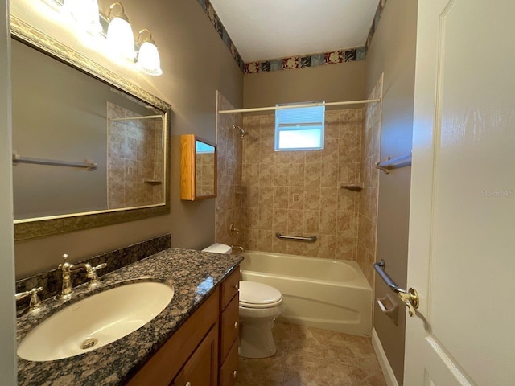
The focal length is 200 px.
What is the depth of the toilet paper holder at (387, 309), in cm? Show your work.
Opposite edges: (376, 298), (398, 324)
Physical size ≈ 21.9 cm
Size in pixels = √((398 − 376)² + (324 − 298)²) = 34 px
Depth = focal length × physical size ÷ size in pixels = 200 × 21.9 ÷ 34 = 128.8 cm
